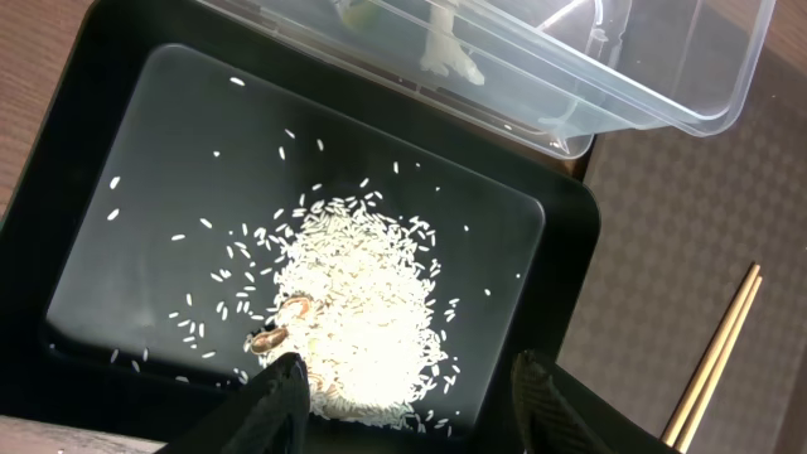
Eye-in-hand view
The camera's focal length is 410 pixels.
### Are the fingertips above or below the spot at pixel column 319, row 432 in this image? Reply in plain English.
The fingertips appear above the spot at pixel column 319, row 432 in the image.

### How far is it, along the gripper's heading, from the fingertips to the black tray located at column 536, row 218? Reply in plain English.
Looks like 6.9 in.

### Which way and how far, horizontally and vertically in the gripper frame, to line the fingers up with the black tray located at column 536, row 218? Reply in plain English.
You'd move 3.4 in to the right and 1.6 in down.

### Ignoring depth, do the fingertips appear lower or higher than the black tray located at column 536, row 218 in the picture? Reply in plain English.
The fingertips are lower in the picture.

